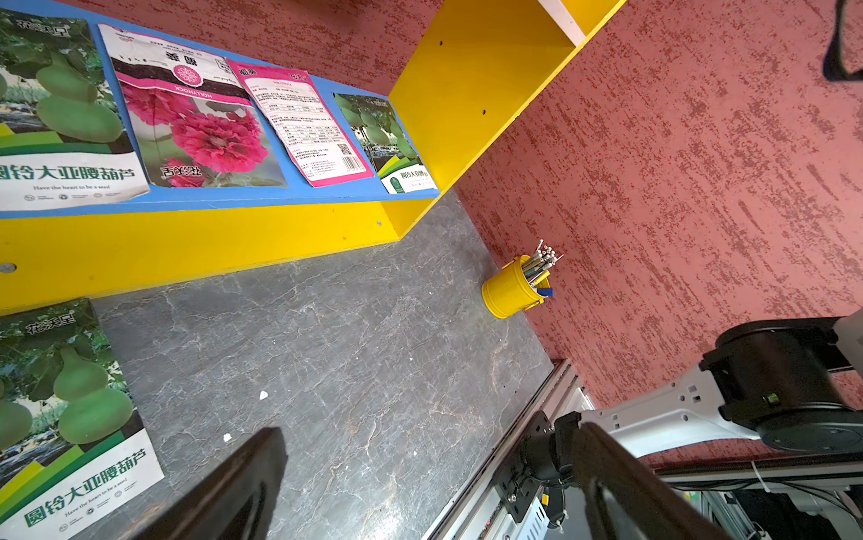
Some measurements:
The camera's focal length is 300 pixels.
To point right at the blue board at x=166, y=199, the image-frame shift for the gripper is up.
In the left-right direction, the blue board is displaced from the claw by 0.210 meters left.
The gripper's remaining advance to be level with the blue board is 0.178 meters.
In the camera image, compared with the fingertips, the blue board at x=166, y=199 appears higher.
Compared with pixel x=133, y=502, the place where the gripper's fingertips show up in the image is higher.
